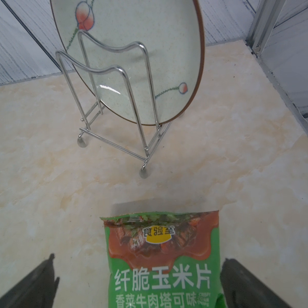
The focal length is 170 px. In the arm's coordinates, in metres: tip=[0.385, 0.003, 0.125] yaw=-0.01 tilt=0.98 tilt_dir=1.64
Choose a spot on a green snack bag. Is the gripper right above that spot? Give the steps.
Green snack bag: pixel (163, 266)
Spot straight below the gripper: (149, 264)
Gap right in the picture ≈ 0.013 m
Gap up in the picture ≈ -0.001 m
Picture right, in the arm's axes = (cos(yaw), sin(yaw)) = (cos(-0.01), sin(-0.01)) = (1.000, -0.010)
Picture up, in the arm's axes = (-sin(yaw), cos(yaw)) = (0.010, 1.000)
Move = gap right · picture right + gap up · picture up = 0.013 · (1.000, -0.010) + (-0.001) · (0.010, 1.000) = (0.013, -0.001) m
New position = tip + move = (0.385, 0.003) + (0.013, -0.001) = (0.398, 0.002) m
Distance to move = √(0.013² + (-0.001)²) = 0.013 m
Lined up (within 0.02 m)? 0.013 < 0.02, so yes
